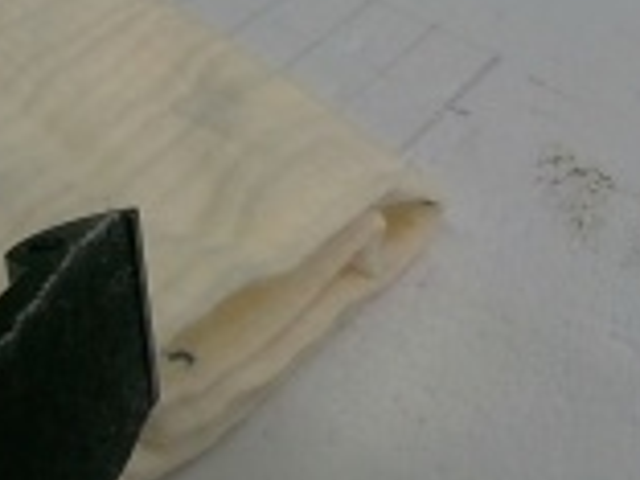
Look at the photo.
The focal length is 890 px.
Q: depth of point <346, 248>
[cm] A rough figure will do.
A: I'd say 16 centimeters.
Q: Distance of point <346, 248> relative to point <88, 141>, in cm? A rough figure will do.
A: Just about 5 centimeters.
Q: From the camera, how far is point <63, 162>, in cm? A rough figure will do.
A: 17 centimeters or so.
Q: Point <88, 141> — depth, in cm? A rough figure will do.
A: Approximately 17 centimeters.
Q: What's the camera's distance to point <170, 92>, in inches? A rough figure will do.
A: I'd estimate 7 inches.
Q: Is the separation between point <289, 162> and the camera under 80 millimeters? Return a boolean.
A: False
